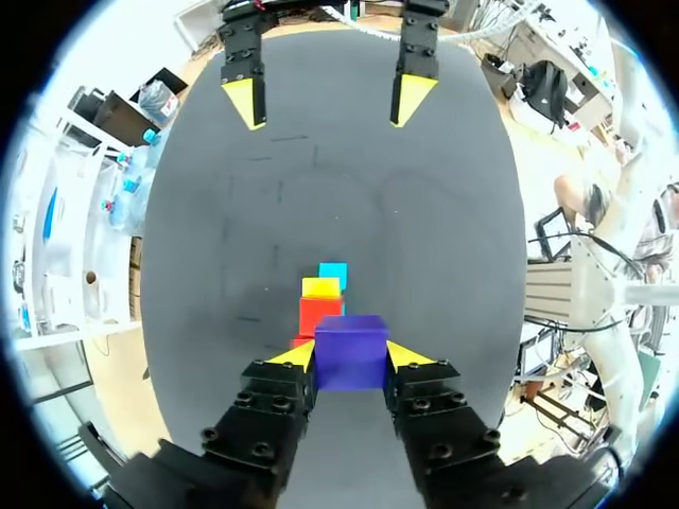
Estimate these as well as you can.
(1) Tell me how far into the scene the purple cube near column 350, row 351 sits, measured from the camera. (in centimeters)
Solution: 9.0 centimeters
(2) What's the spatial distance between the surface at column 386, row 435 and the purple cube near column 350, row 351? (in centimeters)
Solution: 29.6 centimeters
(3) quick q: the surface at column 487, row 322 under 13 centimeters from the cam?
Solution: no
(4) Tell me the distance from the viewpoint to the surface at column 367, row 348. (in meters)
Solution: 0.090 meters
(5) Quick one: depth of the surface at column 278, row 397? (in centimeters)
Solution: 6.1 centimeters
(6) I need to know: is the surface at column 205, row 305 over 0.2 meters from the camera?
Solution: yes
